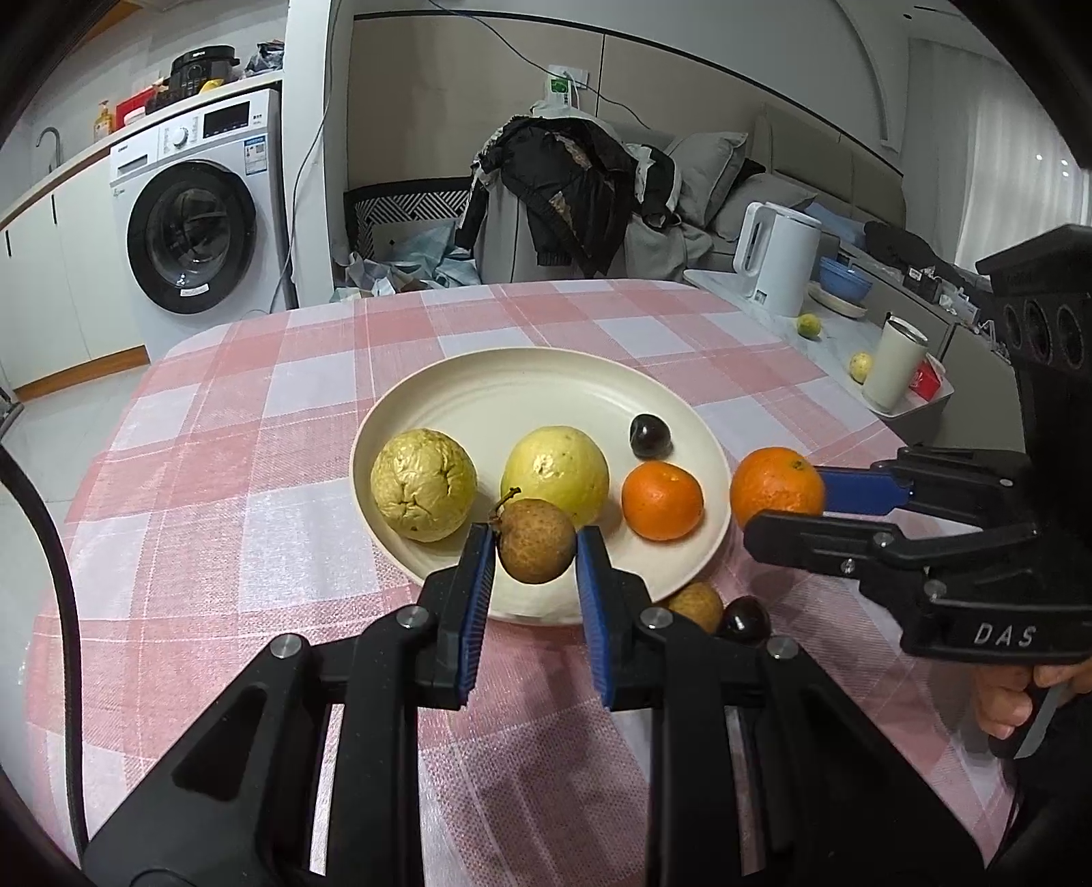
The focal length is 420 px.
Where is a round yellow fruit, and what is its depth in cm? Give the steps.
Pixel: (559, 466)
Endpoints: (512, 451), (608, 491)
Size in the image = sqrt((608 - 512)^2 + (491 - 451)^2) = 104 px
True size: about 4.4 cm
Depth = focal length * true size / size in the image = 420 * 4.4 / 104 = 17.8 cm
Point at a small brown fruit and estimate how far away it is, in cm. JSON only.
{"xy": [695, 602], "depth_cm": 14.7}
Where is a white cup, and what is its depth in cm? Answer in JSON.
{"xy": [881, 386], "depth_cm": 47.9}
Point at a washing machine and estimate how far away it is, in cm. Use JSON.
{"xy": [206, 269], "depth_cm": 91.0}
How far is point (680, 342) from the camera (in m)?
0.38
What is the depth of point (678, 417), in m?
0.25
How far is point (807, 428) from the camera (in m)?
0.29
